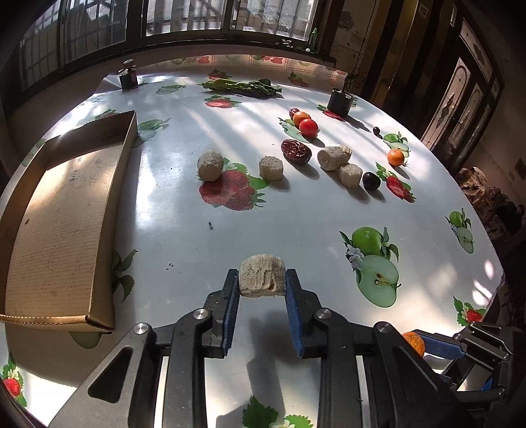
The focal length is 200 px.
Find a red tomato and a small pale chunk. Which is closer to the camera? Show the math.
Red tomato: pixel (307, 126), depth: about 29.3 cm
Small pale chunk: pixel (262, 274), depth: about 11.0 cm
Depths: 11.0 < 29.3
Closer to the camera: small pale chunk
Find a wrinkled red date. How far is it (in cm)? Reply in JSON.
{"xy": [295, 150], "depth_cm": 23.9}
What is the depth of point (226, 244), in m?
0.166
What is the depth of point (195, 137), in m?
0.257
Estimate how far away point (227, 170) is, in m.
0.224
